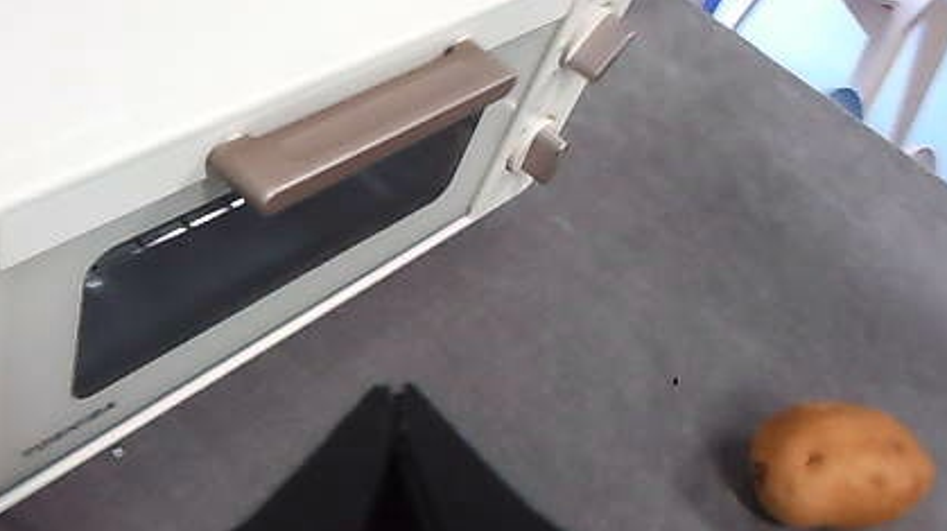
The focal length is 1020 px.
- If someone meant to list the potato and the beige handle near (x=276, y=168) from left to right but mistakenly went right to left, which would they name first, the potato or the beige handle?
(A) the beige handle
(B) the potato
- (B)
- To keep the beige handle from colliding with the potato, which sideways direction in the image should it not be moved, left or right?
(A) right
(B) left
- (A)
- Viewing this photo on a small screen that starts at the top and scrolls down, which of the potato or the beige handle comes into view last?
(A) the beige handle
(B) the potato
- (B)
- Suppose a cable pulls the beige handle and the potato toward the lens at the same speed. Does the potato arrive first?
(A) yes
(B) no
- (B)
- If depth is the z coordinate along the optical axis, pointing away from the lens, is the depth of the potato lower than that of the beige handle?
(A) yes
(B) no
- (B)
